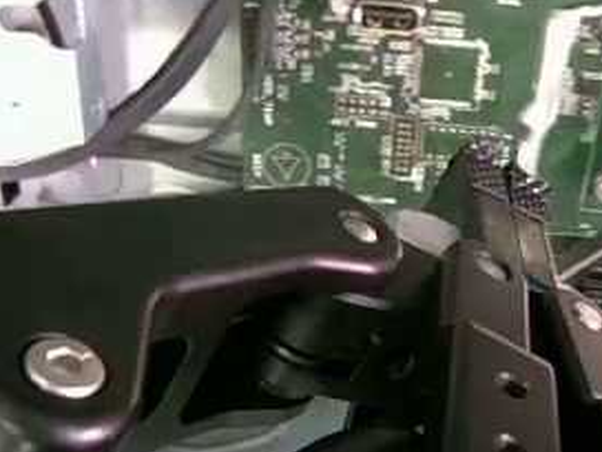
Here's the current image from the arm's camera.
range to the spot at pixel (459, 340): 96 mm
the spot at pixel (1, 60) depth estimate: 140 mm
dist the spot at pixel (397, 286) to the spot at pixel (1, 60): 70 mm
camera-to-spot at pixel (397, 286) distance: 115 mm
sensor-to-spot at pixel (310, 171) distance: 233 mm
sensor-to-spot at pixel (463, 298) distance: 107 mm
